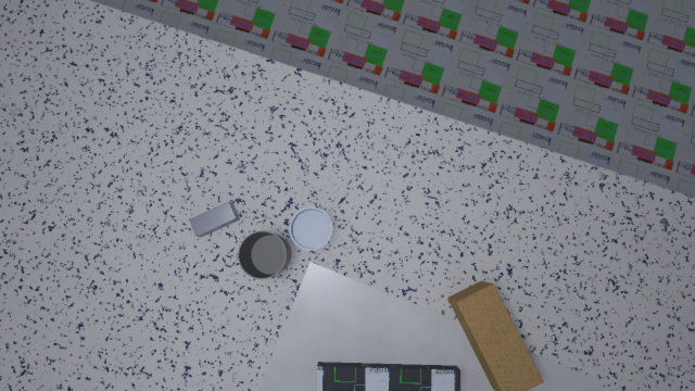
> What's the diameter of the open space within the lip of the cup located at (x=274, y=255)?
6 cm
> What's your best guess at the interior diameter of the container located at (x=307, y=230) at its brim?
6 cm
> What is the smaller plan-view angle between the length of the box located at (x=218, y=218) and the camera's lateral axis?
25 deg
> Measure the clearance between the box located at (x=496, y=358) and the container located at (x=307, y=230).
18 cm
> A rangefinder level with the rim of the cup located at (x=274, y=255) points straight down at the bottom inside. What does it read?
7 cm
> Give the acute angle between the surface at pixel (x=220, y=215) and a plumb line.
90 deg
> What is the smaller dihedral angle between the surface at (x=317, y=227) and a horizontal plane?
0 deg
